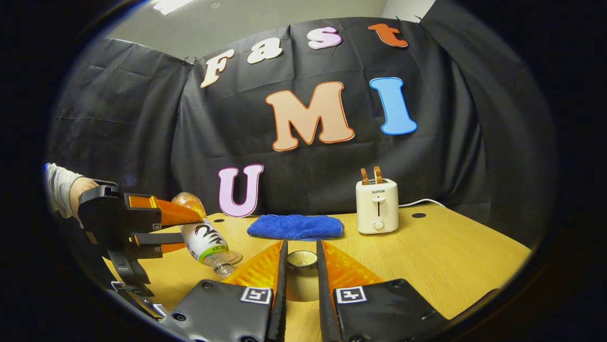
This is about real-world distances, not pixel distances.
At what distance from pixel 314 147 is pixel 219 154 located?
0.533 meters

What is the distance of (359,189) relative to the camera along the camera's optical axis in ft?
1.592

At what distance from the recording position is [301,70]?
74.8cm

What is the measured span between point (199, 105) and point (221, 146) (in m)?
0.424

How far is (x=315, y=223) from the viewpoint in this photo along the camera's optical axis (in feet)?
1.782

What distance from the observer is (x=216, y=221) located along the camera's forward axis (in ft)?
2.415

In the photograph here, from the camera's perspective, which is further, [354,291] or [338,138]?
[338,138]

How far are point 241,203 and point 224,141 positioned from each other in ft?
1.288

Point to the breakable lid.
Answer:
(302, 259)

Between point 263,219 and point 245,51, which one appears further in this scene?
point 245,51

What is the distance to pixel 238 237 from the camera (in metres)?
0.538

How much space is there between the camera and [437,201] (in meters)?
0.588

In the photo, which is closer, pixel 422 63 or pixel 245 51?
pixel 422 63

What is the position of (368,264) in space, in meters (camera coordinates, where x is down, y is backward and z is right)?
(0.229, -0.303, 0.139)

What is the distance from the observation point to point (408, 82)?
0.596 metres

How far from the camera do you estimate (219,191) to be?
88.4 centimetres

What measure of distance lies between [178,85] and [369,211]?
1.563 m

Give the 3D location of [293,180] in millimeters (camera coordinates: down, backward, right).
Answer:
(50, -788, -47)
